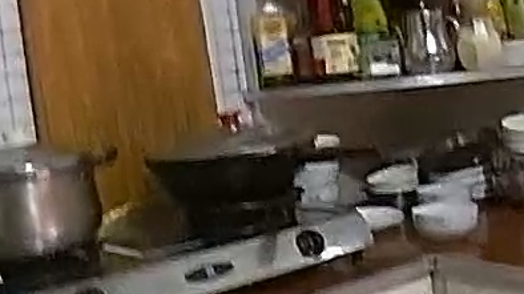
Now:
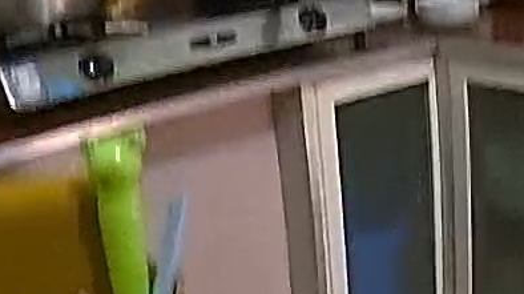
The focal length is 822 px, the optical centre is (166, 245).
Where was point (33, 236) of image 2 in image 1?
out of view
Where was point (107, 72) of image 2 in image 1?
out of view
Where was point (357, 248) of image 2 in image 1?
out of view
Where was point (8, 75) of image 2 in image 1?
out of view
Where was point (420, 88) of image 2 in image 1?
out of view
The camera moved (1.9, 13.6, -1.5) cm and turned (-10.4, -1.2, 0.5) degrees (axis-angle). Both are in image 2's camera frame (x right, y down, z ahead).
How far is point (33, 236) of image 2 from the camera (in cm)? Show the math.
Match in image 1: out of view, so can't triangulate
Depth ≈ 30.1 cm
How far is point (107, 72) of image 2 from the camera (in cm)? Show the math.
Match in image 1: out of view, so can't triangulate
Depth ≈ 121.0 cm
